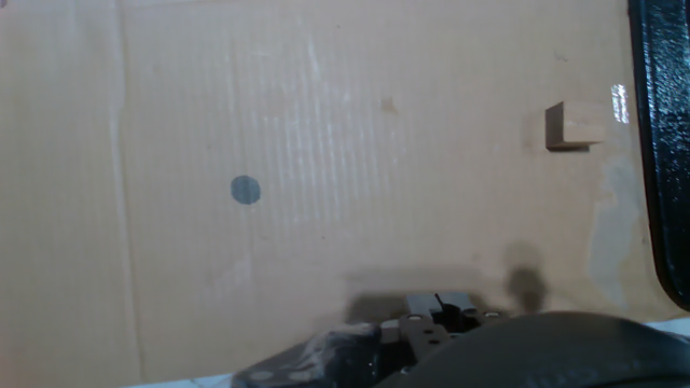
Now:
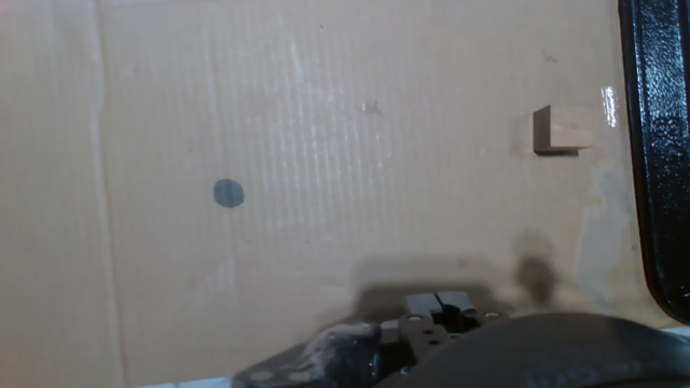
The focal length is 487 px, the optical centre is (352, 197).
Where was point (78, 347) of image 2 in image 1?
[98, 342]
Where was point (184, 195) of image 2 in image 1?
[203, 192]
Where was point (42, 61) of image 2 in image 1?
[63, 61]
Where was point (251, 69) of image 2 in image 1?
[268, 68]
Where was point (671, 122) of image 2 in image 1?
[680, 118]
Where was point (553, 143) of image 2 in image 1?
[566, 138]
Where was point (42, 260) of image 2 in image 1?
[63, 256]
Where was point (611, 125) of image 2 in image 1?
[622, 122]
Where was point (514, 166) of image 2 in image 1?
[527, 162]
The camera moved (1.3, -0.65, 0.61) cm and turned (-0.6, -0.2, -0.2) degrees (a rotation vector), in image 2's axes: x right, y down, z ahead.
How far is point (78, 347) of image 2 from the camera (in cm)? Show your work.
In image 1: (98, 342)
Lens distortion: small
With the camera's turn undone = (98, 342) rotated by (0.6, 0.2, 0.2) degrees = (100, 335)
Shift in x = 100 − 78 = 22 px
Pixels from centre = 100 − 352 = -252 px
Depth = (focal length × move right − pixels from centre × move ahead) / shift = (487 × 1.3 − (-252) × 0.61) / 22 = (633.1 − (-153.72)) / 22 = 786.82 / 22 = 35.8 cm
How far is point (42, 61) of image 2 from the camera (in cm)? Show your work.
In image 1: (63, 61)
Lens distortion: small
With the camera's turn undone = (63, 61) rotated by (0.6, 0.2, 0.2) degrees = (65, 55)
Shift in x = 65 − 42 = 23 px
Pixels from centre = 65 − 352 = -287 px
Depth = (focal length × move right − pixels from centre × move ahead) / shift = (487 × 1.3 − (-287) × 0.61) / 23 = (633.1 − (-175.07)) / 23 = 808.17 / 23 = 35.1 cm
